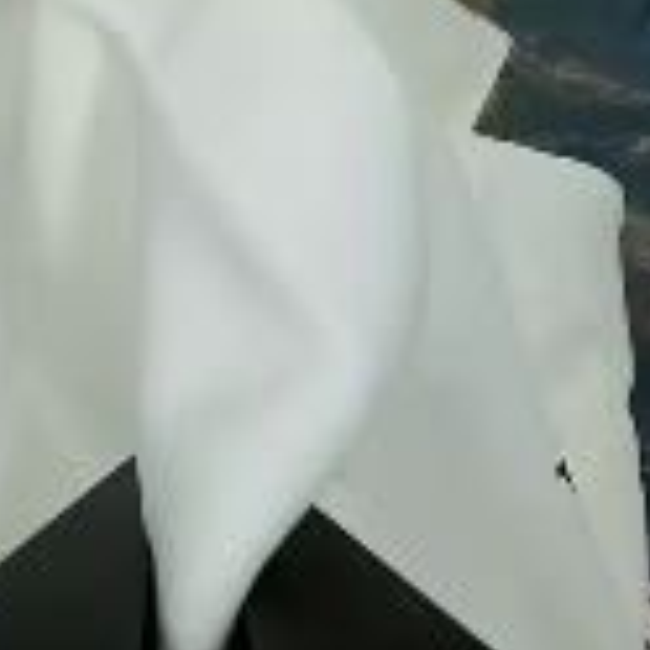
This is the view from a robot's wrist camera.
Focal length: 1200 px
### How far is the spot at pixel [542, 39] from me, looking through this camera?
607 millimeters

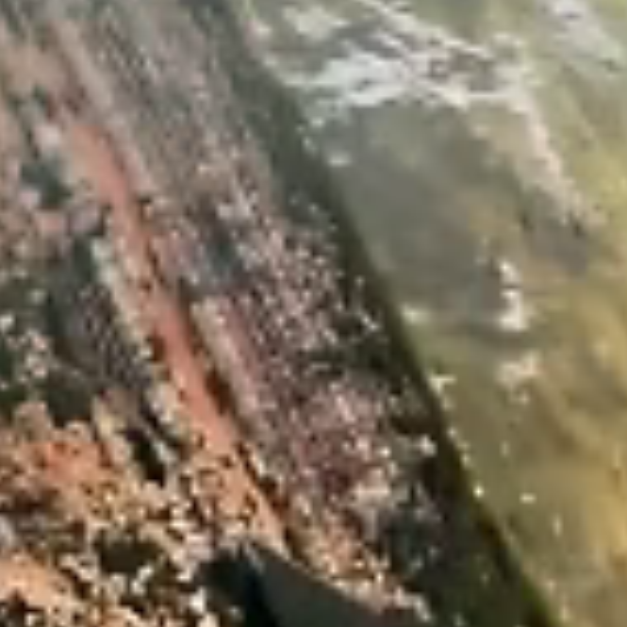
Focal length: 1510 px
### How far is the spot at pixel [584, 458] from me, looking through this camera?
499 millimeters

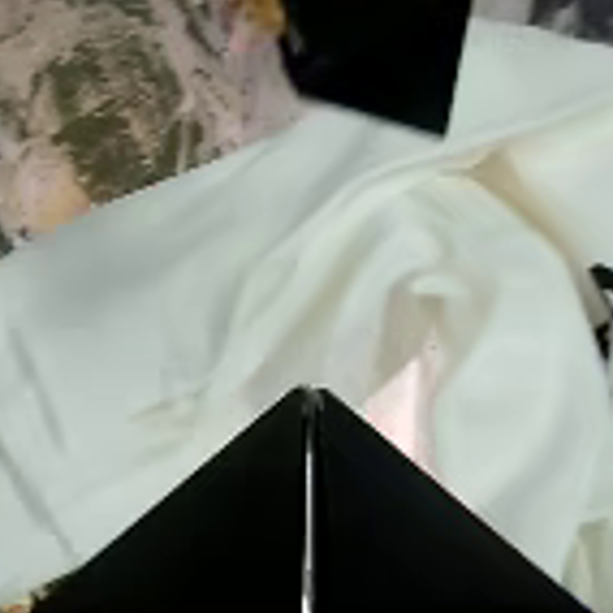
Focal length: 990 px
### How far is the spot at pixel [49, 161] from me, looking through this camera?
642 millimeters

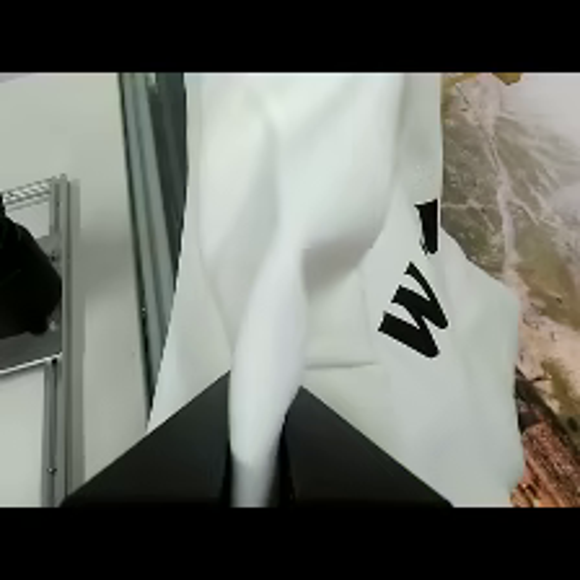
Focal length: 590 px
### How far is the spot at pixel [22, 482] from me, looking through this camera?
558 millimeters

